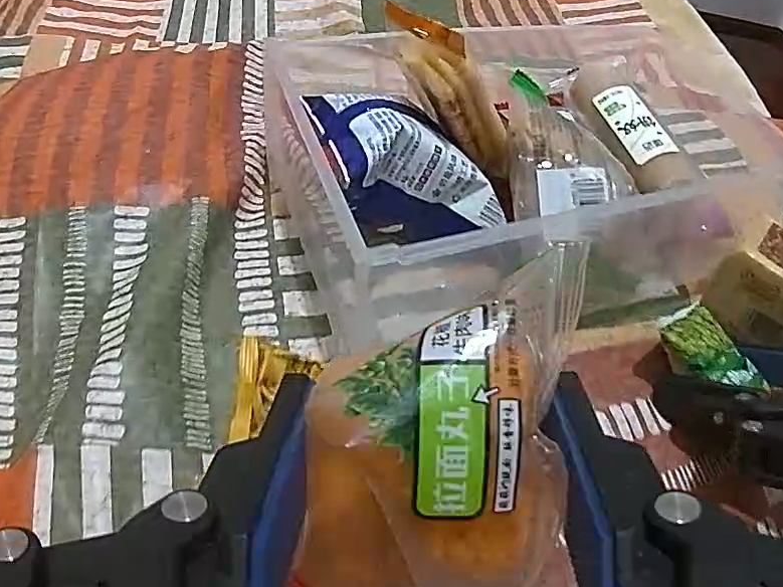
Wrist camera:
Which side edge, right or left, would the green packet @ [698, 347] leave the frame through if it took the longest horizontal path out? Left.
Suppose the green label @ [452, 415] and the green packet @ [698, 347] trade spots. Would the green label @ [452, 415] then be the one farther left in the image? No.
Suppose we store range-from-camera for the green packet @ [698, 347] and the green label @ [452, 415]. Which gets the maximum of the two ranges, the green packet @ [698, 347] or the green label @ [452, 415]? The green packet.
